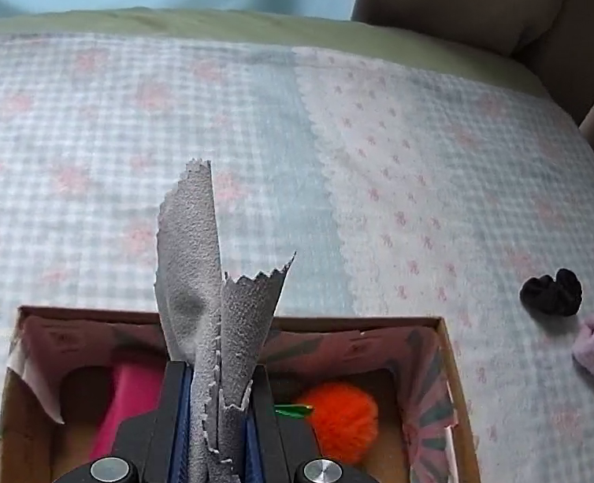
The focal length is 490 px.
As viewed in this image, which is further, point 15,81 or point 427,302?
point 15,81

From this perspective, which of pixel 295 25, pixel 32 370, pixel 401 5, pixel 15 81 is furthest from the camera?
pixel 401 5

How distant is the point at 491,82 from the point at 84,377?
758mm

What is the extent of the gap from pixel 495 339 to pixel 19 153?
0.562 m

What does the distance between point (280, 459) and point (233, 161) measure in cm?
47.5

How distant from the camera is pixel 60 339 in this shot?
1.045 feet

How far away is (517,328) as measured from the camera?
0.495 meters

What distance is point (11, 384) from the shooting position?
0.845 feet

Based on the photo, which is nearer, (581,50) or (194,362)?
(194,362)

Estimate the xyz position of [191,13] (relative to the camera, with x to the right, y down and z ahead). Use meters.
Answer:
(-0.155, -0.363, 0.698)

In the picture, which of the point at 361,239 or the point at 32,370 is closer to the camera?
the point at 32,370

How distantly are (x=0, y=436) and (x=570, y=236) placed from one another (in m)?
0.675

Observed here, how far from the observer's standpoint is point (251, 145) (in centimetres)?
55.3

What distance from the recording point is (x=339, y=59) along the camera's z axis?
26.69 inches

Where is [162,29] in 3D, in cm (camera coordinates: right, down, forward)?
(-18.8, -31.5, 64.9)

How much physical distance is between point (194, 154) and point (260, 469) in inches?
18.97

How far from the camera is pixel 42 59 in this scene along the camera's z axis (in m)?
0.564

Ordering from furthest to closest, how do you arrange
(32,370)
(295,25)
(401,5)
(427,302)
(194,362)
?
1. (401,5)
2. (295,25)
3. (427,302)
4. (32,370)
5. (194,362)

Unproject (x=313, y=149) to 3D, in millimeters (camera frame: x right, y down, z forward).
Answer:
(20, -109, 569)

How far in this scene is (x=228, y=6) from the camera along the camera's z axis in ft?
3.094

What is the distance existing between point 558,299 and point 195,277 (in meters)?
0.487

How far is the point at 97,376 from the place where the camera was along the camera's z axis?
36.1 cm

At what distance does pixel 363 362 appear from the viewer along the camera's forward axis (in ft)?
1.311
